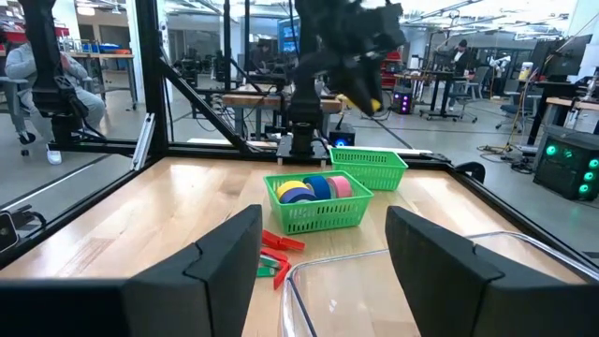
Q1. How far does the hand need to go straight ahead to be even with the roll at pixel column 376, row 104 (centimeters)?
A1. 34.0 centimetres

